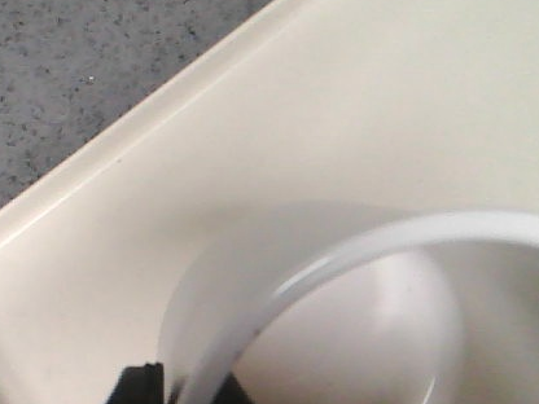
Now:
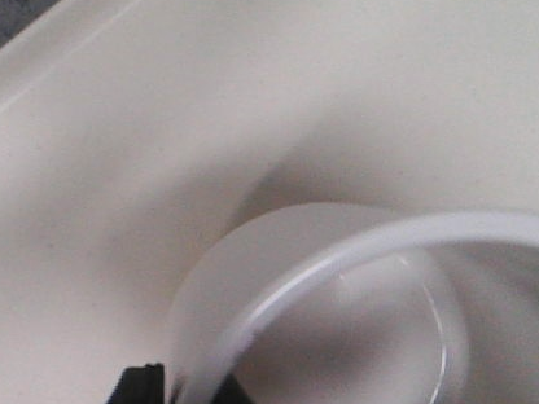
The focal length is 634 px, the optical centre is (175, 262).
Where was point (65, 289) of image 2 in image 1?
[179, 264]
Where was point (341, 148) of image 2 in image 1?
[378, 165]
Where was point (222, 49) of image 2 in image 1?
[292, 100]
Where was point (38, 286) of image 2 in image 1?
[160, 262]
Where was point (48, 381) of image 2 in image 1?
[165, 329]
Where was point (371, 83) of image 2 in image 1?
[399, 121]
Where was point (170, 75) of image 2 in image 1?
[256, 117]
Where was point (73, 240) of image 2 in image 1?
[185, 229]
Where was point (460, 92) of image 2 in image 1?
[465, 126]
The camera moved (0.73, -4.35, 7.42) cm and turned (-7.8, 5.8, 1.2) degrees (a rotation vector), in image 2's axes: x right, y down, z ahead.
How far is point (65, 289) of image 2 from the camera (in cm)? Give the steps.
In image 1: (179, 264)
Lens distortion: small
Corrected for the turn = (179, 264) rotated by (7.8, -5.8, -1.2) degrees = (113, 178)
Disparity in y = 178 - 289 = -111 px
Pixels from centre = 178 - 262 = -84 px
Depth = (focal length × move down - pixels from centre × move ahead) / disparity = (634 × (-4.35) - (-84) × 7.42) / (-111) = (-2757.9 - (-623.28)) / (-111) = -2134.62 / (-111) = 19.2 cm
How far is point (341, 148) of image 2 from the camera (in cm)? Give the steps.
In image 1: (378, 165)
Lens distortion: small
Corrected for the turn = (378, 165) rotated by (7.8, -5.8, -1.2) degrees = (311, 74)
Disparity in y = 74 - 148 = -74 px
Pixels from centre = 74 - 262 = -188 px
Depth = (focal length × move down - pixels from centre × move ahead) / disparity = (634 × (-4.35) - (-188) × 7.42) / (-74) = (-2757.9 - (-1394.96)) / (-74) = -1362.94 / (-74) = 18.4 cm
